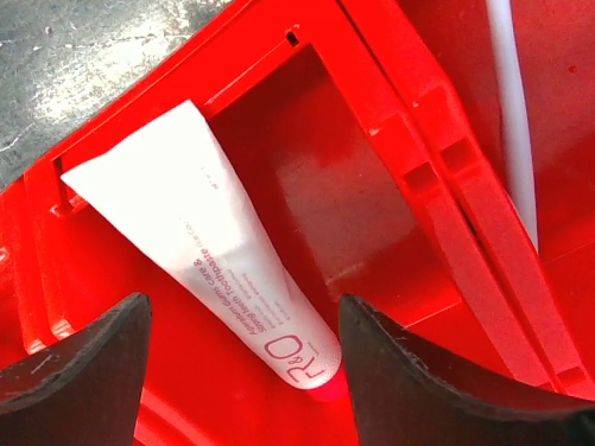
Looking at this photo, what's the depth of the toothpaste near (166, 186)?
A) 8 centimetres
B) 15 centimetres
C) 27 centimetres
B) 15 centimetres
